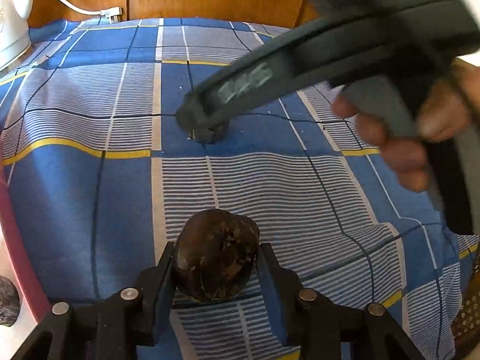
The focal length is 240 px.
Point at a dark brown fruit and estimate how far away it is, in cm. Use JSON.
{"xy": [215, 247], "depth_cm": 9.5}
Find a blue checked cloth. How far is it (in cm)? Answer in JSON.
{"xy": [105, 176], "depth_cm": 14.9}
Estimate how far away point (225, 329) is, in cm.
10.8
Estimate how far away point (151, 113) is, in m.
0.20
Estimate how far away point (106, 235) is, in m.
0.12
